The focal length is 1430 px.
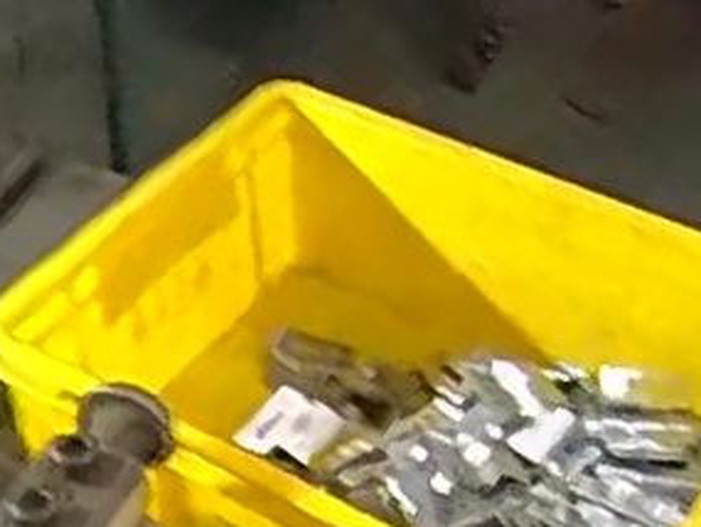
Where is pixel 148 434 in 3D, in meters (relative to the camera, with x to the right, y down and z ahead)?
(-0.082, 0.070, 0.580)

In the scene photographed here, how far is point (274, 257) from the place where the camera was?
2.976 feet

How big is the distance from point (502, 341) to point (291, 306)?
0.147 meters

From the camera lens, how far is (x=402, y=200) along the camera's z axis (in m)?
0.823

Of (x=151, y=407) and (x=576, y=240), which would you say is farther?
(x=576, y=240)

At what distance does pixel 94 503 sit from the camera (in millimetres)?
547

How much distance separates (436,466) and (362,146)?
215 millimetres

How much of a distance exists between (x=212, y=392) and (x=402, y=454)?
147mm

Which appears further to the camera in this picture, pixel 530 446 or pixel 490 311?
pixel 490 311

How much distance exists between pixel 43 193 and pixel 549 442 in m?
0.396

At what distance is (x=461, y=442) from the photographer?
2.282ft

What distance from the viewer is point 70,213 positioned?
0.940 meters

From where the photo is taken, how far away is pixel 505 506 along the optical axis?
64.9 cm

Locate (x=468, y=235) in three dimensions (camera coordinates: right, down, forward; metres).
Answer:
(0.067, -0.016, 0.814)

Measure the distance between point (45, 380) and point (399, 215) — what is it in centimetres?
25.6

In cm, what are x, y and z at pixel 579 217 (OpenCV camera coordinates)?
(12.2, -2.4, 76.5)

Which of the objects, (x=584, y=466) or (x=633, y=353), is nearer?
(x=584, y=466)

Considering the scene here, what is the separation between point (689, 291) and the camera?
0.739 metres

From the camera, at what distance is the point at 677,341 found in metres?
0.762

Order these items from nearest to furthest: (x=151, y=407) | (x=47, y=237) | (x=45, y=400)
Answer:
(x=151, y=407), (x=45, y=400), (x=47, y=237)

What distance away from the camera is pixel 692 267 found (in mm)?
734

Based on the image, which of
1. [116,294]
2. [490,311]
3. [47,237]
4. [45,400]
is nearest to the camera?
[45,400]

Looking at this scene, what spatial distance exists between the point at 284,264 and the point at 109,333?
174 millimetres
